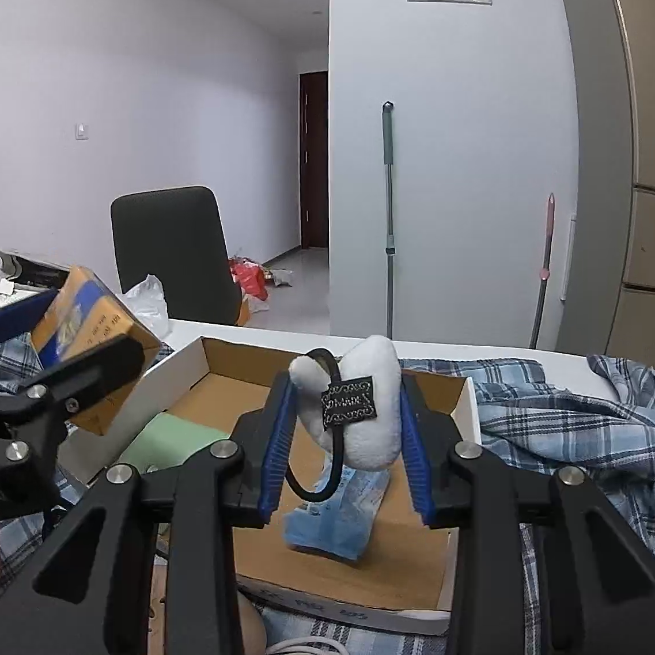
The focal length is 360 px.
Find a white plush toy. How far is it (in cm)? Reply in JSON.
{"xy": [373, 440], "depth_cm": 9.7}
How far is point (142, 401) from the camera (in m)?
0.23
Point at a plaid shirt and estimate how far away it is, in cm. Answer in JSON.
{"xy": [578, 428], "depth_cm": 19.6}
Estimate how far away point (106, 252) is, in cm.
162.0
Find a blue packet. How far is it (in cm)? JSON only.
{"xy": [335, 526], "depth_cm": 14.7}
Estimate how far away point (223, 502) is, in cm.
6.3
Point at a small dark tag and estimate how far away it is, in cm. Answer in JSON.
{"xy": [348, 401], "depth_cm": 10.3}
